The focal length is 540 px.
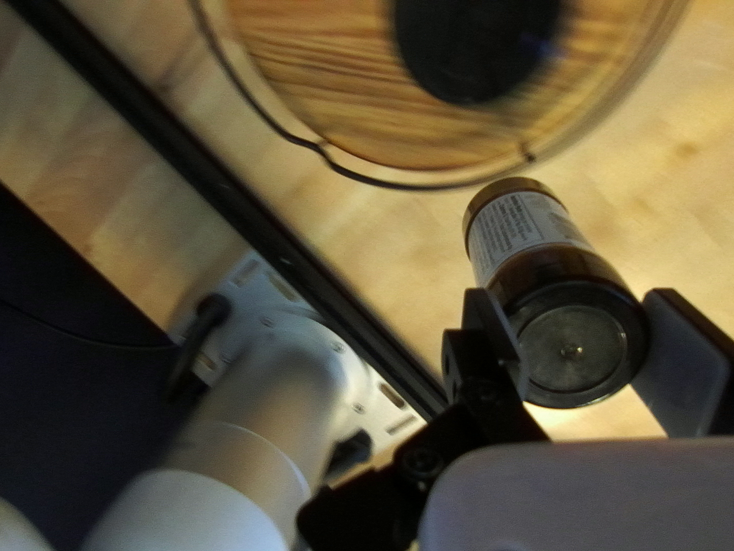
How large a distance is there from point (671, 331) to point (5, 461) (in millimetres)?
670

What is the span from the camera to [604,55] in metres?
0.27

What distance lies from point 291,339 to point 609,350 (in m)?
0.26

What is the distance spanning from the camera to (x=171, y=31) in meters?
0.34

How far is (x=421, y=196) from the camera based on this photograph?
346 mm

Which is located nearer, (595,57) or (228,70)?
(595,57)

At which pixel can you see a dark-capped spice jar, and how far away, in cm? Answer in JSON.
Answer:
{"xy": [580, 343], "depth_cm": 15.3}

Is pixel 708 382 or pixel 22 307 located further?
pixel 22 307

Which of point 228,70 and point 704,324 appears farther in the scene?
point 228,70

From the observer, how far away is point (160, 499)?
250 millimetres

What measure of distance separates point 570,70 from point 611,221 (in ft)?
0.33

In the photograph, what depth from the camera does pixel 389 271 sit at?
0.38 meters

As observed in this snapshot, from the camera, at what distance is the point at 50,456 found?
60.4 cm

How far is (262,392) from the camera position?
1.088 ft

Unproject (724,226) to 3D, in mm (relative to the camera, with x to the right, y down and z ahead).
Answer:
(207, -28, 316)

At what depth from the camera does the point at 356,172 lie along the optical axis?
1.129ft

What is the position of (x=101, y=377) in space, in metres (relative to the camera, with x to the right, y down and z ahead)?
(-0.354, 0.137, 0.704)

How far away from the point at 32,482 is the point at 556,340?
63.6cm
